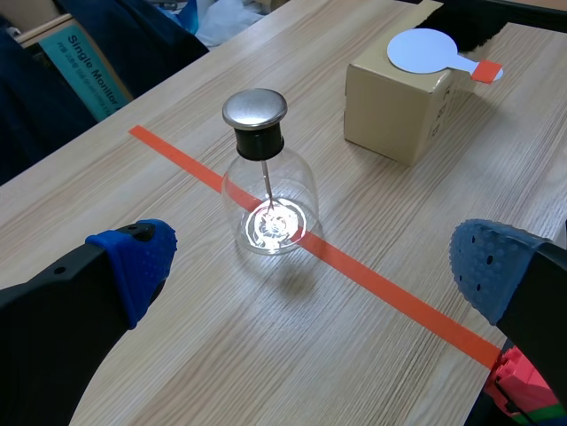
### Which is further into the scene, the spot at (145, 343) or the spot at (97, 229)?
the spot at (97, 229)

### How far is the spot at (118, 258) to the spot at (91, 75)?
24.0 inches

### What's the camera depth reading for the spot at (136, 406)?
11.5 inches

### Which is further into the scene, the spot at (400, 193) or the spot at (118, 258)?
the spot at (400, 193)

### distance from camera to the spot at (91, 75)?
22.3 inches

### Compute the norm of the vector from the spot at (145, 343) to the spot at (112, 168).
10.2 inches

